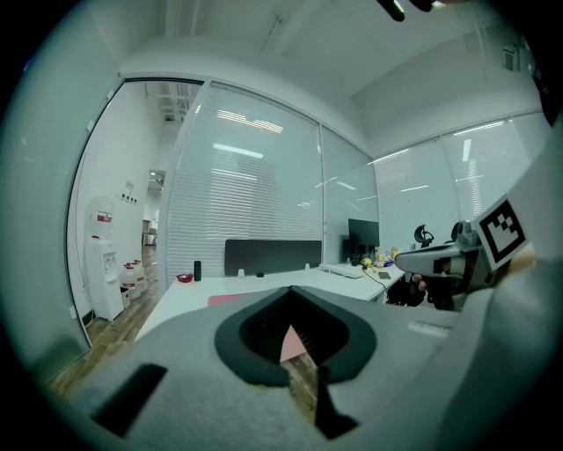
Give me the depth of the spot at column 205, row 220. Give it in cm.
77.0
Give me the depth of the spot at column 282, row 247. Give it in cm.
97.0
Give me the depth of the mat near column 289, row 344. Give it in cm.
30.0
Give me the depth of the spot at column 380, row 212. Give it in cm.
175.1
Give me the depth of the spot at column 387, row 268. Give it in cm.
97.3
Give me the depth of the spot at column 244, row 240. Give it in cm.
84.2
